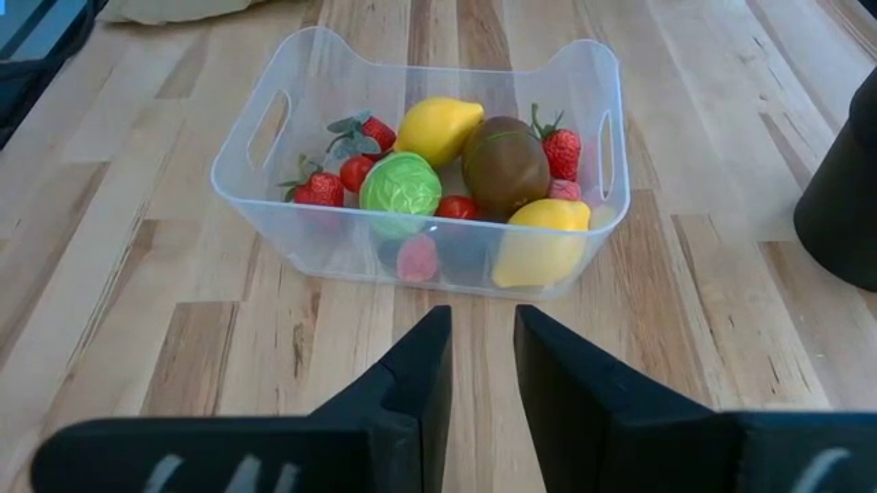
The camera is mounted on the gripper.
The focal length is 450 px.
If the picture were mirrored horizontally, on which side of the toy produce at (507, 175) would the tupperware show up, right or left?
Answer: right
If I poke the right side of the toy produce, as seen in the image, does it move closer to the tupperware?
Answer: yes
